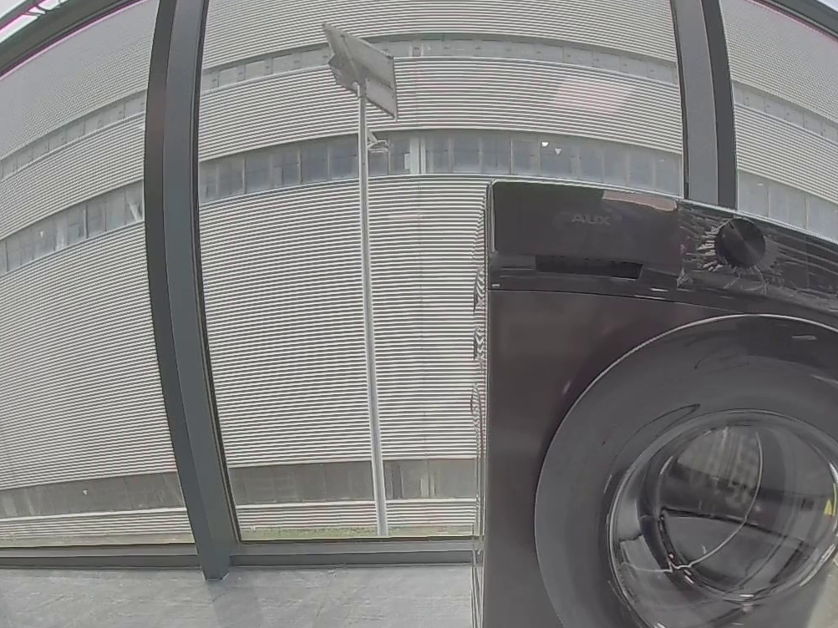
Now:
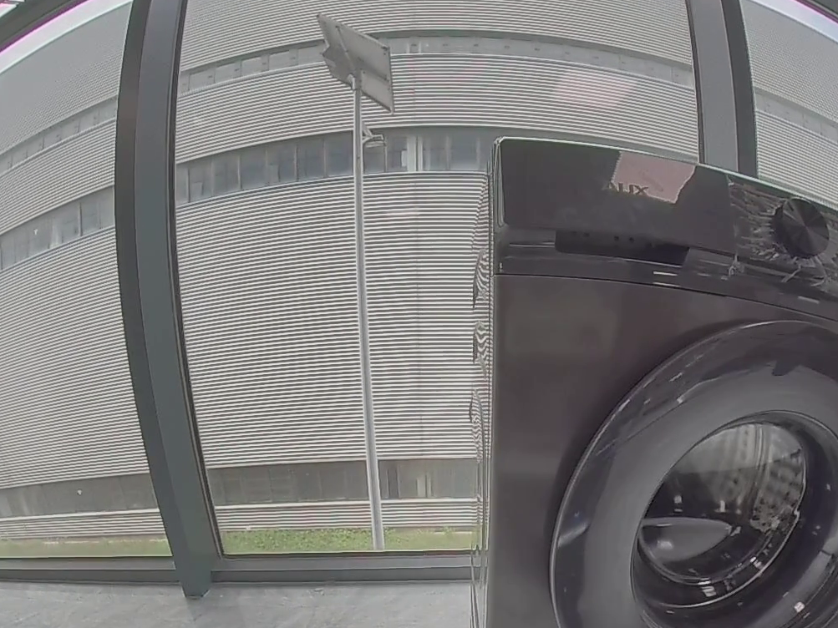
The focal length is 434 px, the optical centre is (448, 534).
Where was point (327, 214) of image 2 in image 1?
[339, 224]
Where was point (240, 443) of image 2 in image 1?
[253, 443]
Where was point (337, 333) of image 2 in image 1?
[348, 334]
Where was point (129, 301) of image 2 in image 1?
[156, 303]
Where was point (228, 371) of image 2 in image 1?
[243, 370]
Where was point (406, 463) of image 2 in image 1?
[409, 464]
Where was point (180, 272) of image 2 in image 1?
[201, 277]
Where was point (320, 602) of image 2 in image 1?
[332, 582]
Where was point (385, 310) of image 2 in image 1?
[392, 312]
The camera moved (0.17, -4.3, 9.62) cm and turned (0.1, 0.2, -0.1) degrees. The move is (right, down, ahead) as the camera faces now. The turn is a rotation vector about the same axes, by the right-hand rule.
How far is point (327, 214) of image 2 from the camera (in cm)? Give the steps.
In image 1: (339, 224)
Lens distortion: too large to triangulate
Depth ≈ 88.9 cm
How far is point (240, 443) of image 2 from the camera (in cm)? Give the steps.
In image 1: (253, 443)
Lens distortion: too large to triangulate
Depth ≈ 114.1 cm
